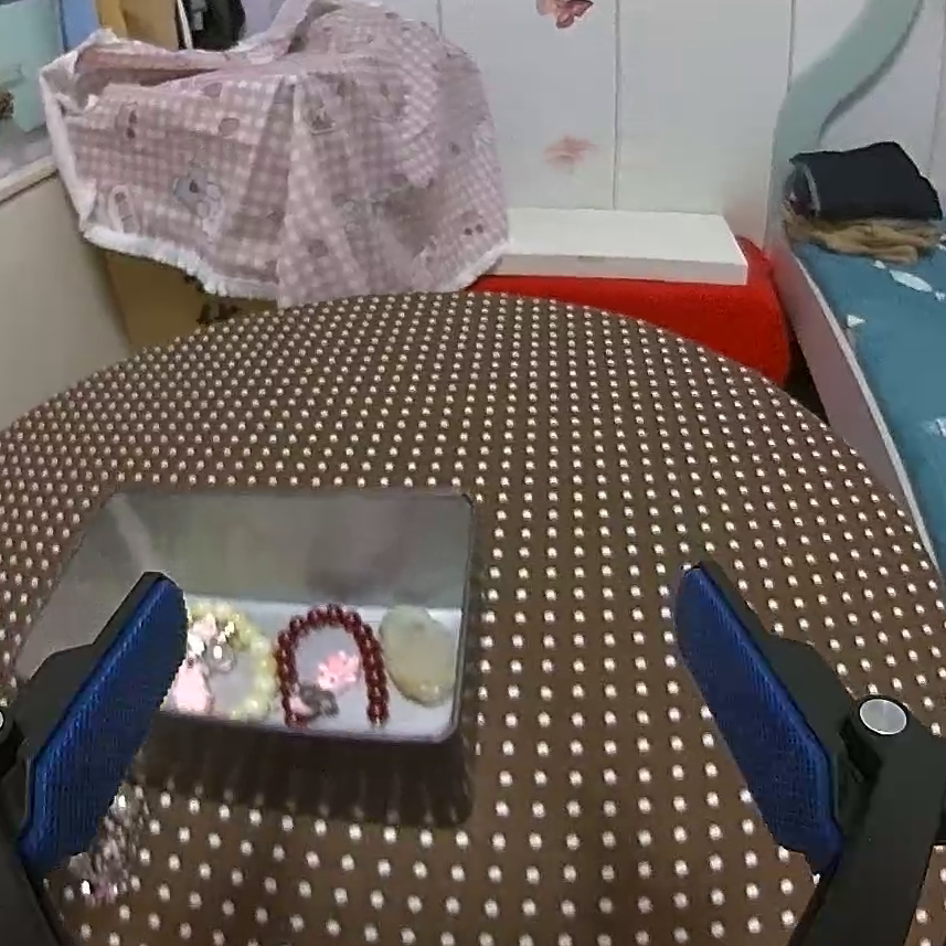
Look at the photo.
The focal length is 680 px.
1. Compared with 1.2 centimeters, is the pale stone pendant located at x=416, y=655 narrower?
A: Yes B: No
B
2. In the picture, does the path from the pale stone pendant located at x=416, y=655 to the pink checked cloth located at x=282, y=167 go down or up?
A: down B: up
B
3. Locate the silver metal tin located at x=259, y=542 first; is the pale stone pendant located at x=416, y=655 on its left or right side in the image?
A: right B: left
A
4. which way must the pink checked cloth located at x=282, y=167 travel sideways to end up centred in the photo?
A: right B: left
A
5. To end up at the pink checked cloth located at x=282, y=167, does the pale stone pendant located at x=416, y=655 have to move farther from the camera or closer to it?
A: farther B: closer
A
